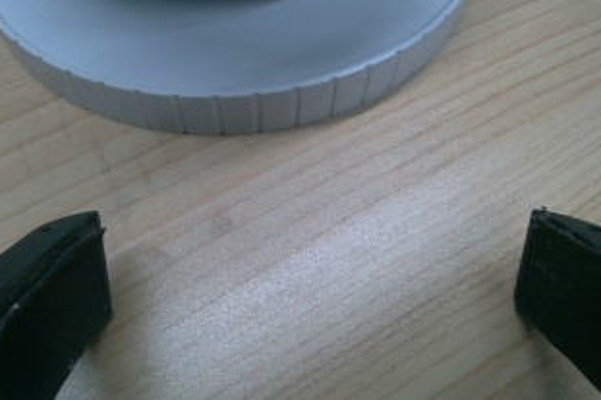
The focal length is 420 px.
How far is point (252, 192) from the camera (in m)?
0.119
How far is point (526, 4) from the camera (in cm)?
14.2
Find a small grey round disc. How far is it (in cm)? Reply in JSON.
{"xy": [265, 57], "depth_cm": 12.2}
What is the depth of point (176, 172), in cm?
12.1
